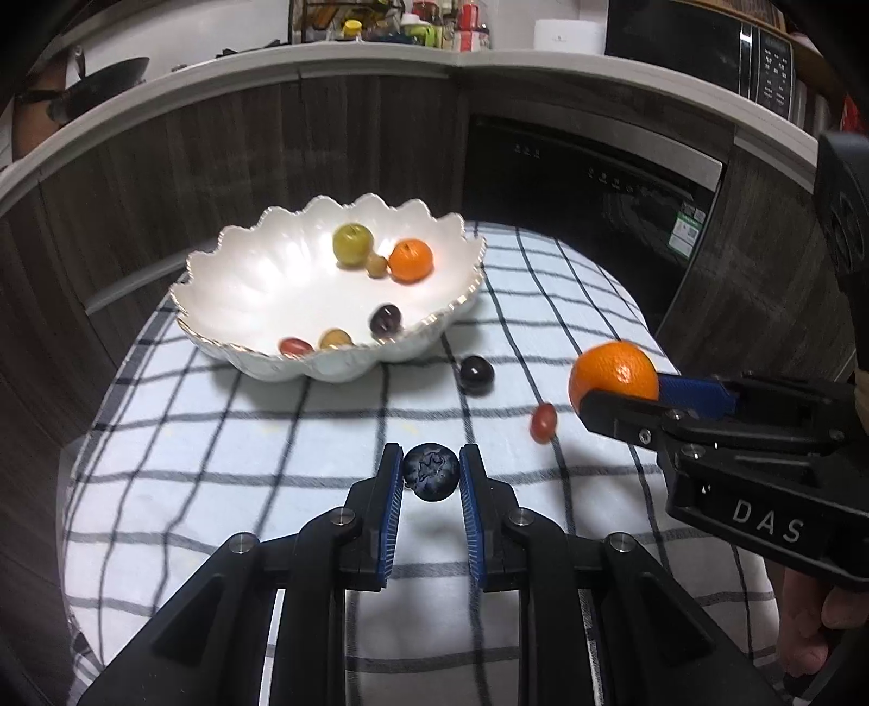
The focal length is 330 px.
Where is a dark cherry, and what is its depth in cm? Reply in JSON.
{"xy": [477, 372], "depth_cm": 23.8}
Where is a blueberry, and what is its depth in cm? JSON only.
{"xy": [430, 470], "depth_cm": 11.0}
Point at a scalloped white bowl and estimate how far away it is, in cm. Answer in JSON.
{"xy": [239, 261], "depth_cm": 30.8}
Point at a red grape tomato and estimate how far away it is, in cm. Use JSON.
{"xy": [543, 422], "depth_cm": 21.4}
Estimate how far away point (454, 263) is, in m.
0.314
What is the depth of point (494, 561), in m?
0.064
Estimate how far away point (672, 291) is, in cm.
44.1
